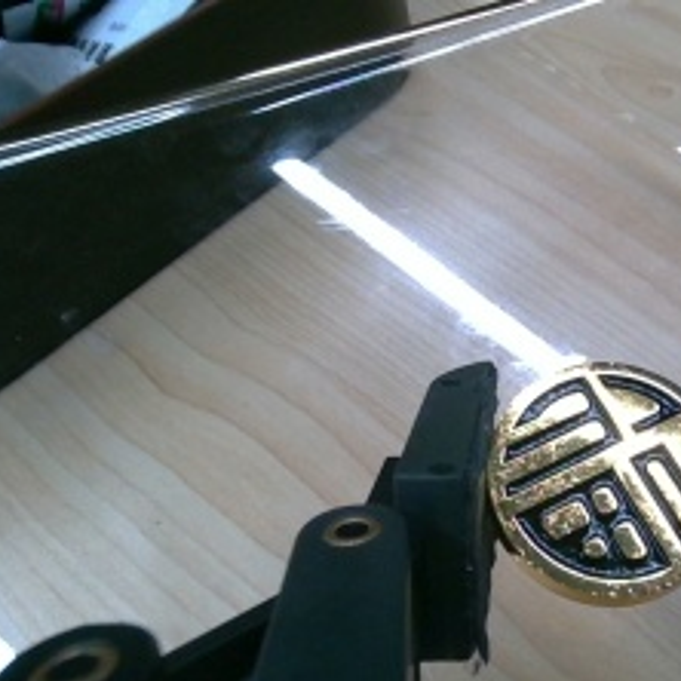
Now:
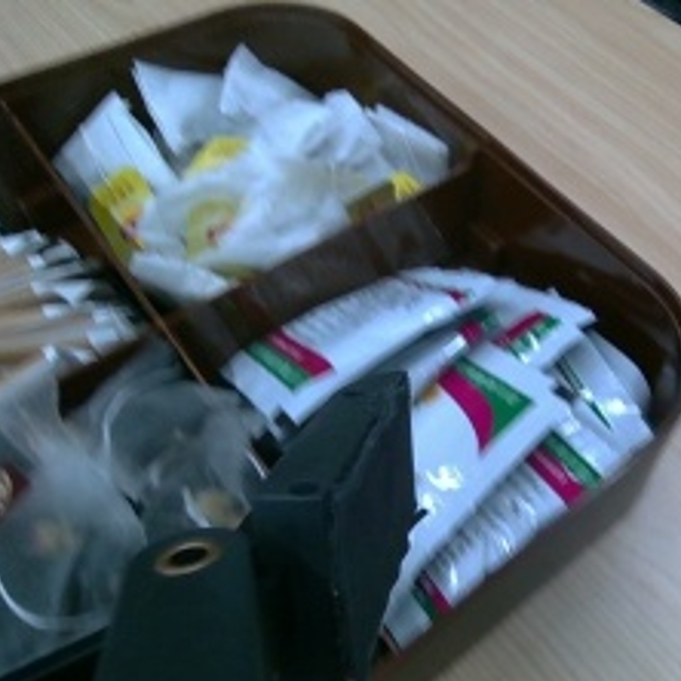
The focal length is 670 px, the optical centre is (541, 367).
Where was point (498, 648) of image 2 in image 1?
[259, 216]
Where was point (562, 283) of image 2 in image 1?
out of view
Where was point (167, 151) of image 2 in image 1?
out of view
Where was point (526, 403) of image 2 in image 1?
out of view
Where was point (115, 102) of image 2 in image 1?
out of view
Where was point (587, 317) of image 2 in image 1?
out of view
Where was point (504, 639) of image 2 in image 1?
[265, 209]
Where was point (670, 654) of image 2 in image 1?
[427, 201]
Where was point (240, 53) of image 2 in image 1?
out of view
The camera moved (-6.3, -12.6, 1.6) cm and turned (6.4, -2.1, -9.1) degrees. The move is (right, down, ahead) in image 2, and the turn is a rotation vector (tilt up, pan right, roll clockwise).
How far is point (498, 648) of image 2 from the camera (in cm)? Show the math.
Same point in image 1: (259, 216)
Lens distortion: small
Without the rotation = (259, 216) rotated by (-6.4, 2.1, 9.1) degrees = (314, 255)
Parallax in y = 255 - 648 = -393 px
Pixels from centre = 255 - 367 = -112 px
Depth = (focal length * move down - pixels from centre * move ahead) / parallax = (670 * (-12.6) - (-112) * 1.6) / (-393) = (-8442 - (-179.2)) / (-393) = -8262.8 / (-393) = 21.0 cm
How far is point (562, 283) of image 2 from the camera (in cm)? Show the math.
Same point in image 1: out of view, so can't triangulate
Depth ≈ 25.3 cm
